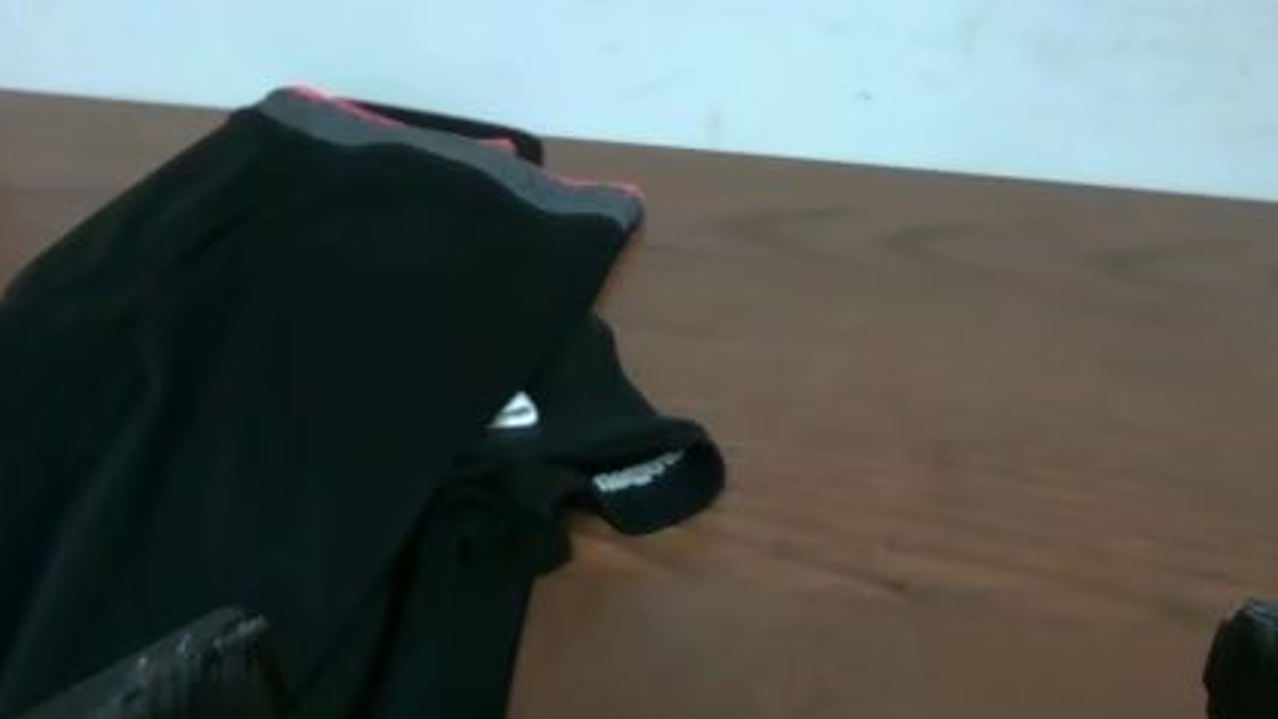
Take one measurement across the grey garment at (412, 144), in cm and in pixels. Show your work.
Real span ≈ 21.9 cm
Endpoints: (264, 98), (641, 216)
Apparent span = sqrt((641 - 264)^2 + (216 - 98)^2) = 395 px
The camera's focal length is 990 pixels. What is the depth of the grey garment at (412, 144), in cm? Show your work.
Depth = focal length * real span / apparent span = 990 * 21.9 / 395 = 54.9 cm
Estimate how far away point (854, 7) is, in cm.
57.1
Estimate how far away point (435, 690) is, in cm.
26.6
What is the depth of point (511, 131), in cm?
58.8
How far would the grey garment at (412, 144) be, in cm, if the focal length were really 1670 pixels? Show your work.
Depth = focal length * real span / apparent span = 1670 * 21.9 / 395 = 92.6 cm
